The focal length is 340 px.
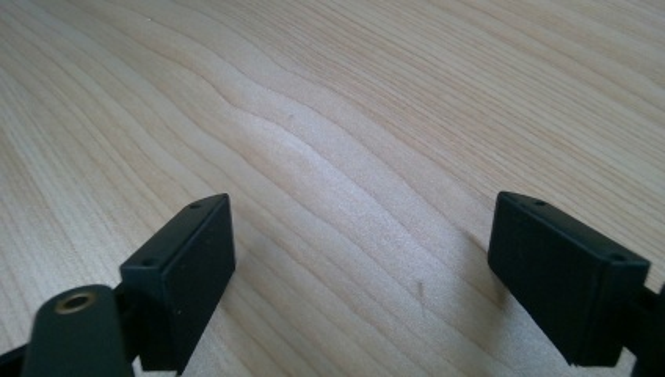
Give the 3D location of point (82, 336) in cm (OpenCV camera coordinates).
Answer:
(-3.4, 2.0, 4.6)

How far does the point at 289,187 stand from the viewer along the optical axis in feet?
0.38

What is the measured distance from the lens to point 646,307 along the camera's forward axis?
2.37 inches

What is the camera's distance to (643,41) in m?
0.15

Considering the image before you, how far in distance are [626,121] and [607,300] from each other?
0.349ft

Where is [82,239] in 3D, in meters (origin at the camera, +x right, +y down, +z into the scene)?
(-0.078, 0.016, 0.106)

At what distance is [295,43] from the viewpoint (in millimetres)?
151

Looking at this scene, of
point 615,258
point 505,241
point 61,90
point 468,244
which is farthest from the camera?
point 61,90

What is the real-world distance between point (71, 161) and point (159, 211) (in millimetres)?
41

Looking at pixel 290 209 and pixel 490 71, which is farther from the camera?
pixel 490 71

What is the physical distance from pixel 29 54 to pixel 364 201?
0.515 feet

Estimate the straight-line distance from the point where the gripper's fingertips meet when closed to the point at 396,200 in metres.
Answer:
0.01

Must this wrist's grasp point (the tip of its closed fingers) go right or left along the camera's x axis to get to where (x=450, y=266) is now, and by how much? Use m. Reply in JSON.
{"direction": "right", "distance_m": 0.027}

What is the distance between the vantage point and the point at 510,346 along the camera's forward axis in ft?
0.30

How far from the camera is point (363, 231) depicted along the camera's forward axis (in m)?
0.11

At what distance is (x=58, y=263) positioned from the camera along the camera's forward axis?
103 millimetres

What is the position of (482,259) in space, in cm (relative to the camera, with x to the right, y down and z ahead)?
(4.7, 2.2, 10.5)

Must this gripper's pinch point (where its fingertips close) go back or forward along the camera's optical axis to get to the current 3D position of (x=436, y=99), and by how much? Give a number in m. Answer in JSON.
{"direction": "forward", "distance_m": 0.024}

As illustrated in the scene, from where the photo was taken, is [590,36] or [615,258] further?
[590,36]

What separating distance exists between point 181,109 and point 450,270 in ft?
0.37

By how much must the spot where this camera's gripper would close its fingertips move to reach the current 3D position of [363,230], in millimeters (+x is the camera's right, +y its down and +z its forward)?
(1, 5, -3)

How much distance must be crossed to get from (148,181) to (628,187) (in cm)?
16.6

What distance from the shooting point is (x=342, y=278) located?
10.1 centimetres

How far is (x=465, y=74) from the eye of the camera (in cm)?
14.3

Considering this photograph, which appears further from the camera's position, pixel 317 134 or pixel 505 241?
pixel 317 134

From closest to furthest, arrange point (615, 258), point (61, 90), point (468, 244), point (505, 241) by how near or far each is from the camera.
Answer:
point (615, 258)
point (505, 241)
point (468, 244)
point (61, 90)

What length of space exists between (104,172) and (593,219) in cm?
16.7
